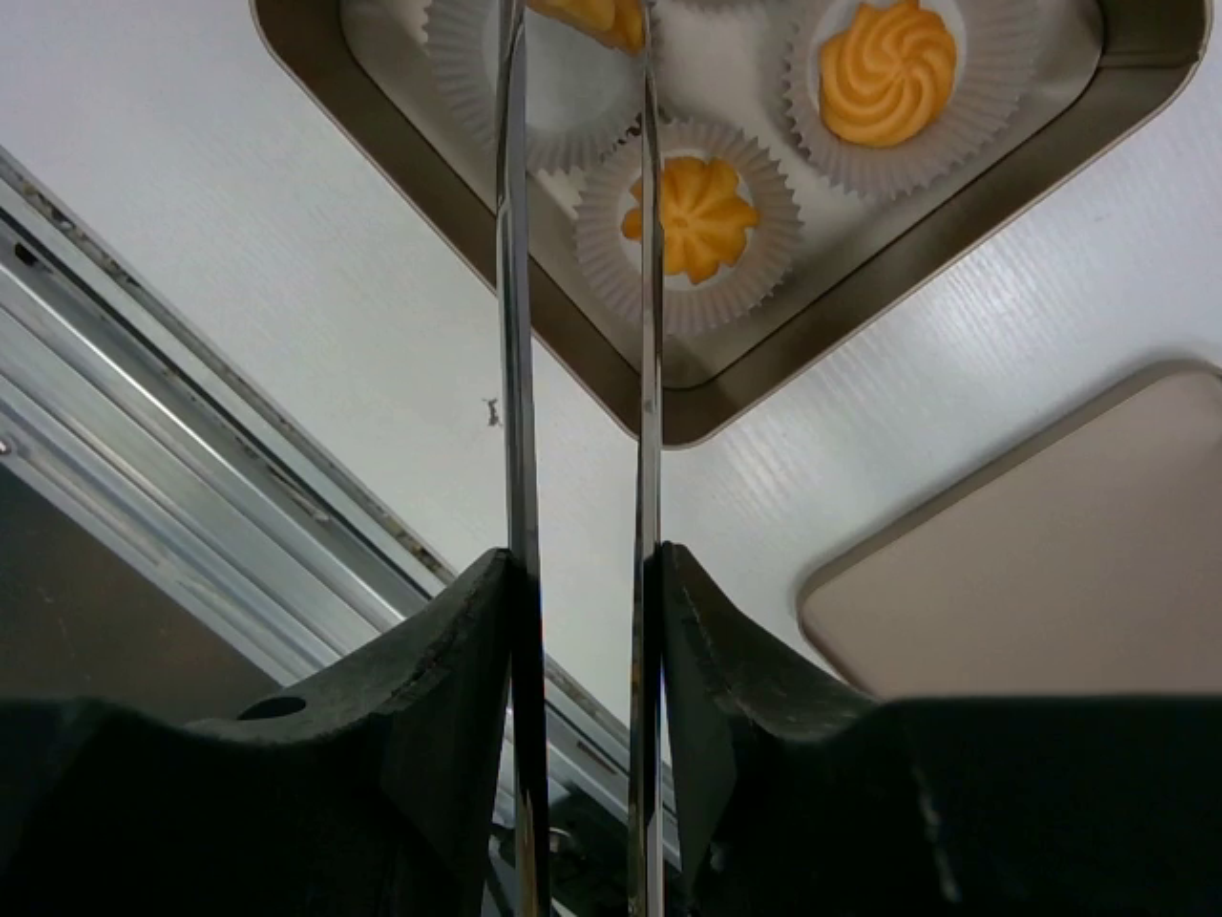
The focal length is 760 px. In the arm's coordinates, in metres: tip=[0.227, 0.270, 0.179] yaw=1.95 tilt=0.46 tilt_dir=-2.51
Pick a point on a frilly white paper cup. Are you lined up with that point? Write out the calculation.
Frilly white paper cup: at (694, 310)
Spot straight below the gripper: (650, 350)
Offset right in the picture ≈ 0.016 m
Offset up in the picture ≈ 0.019 m
Picture right, in the arm's axes = (cos(yaw), sin(yaw)) = (cos(1.95), sin(1.95)) = (-0.370, 0.929)
Picture up, in the arm's axes = (-sin(yaw), cos(yaw)) = (-0.929, -0.370)
Move = offset right × picture right + offset up × picture up = 0.016 × (-0.370, 0.929) + 0.019 × (-0.929, -0.370) = (-0.024, 0.008) m
Target = tip + move = (0.227, 0.270) + (-0.024, 0.008) = (0.203, 0.278) m
Distance to move = √((-0.024)² + 0.008²) = 0.025 m
Lined up (within 0.02 m)? 0.025 ≥ 0.02, so no
